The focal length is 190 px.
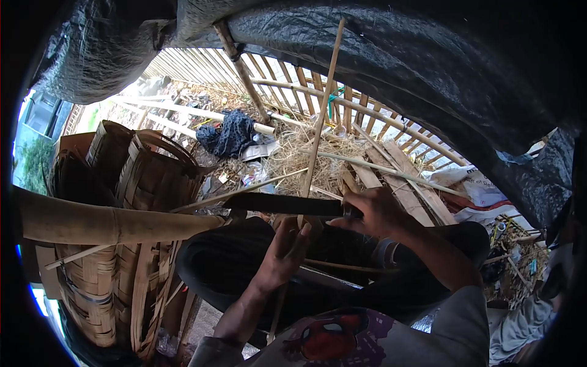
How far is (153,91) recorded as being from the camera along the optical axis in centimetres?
180.9

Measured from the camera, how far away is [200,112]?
4.999ft

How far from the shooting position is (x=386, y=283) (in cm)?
46.5

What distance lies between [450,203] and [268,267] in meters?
1.128

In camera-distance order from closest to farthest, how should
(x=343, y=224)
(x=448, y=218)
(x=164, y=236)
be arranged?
1. (x=343, y=224)
2. (x=164, y=236)
3. (x=448, y=218)

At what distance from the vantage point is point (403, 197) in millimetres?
772

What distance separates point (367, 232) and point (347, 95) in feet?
2.468

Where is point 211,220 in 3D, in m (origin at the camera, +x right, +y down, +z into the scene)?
(-0.312, 0.142, 0.598)

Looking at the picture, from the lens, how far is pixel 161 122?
59.90 inches

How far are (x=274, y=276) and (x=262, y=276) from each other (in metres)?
0.020

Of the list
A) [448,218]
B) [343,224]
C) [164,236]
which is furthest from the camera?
[448,218]

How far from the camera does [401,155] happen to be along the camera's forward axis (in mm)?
872

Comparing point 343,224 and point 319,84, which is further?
point 319,84

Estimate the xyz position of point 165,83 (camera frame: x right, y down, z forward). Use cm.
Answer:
(-180.6, -130.2, 177.3)

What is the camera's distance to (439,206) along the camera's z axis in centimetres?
70.3

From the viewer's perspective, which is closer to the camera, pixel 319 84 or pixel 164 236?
pixel 164 236

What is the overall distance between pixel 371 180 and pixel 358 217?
578mm

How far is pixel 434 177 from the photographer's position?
887 millimetres

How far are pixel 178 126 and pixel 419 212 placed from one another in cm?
203.1

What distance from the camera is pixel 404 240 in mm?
276

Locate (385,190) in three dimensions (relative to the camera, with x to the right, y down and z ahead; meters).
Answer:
(0.146, 0.018, 0.299)

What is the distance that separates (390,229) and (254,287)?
0.246 metres
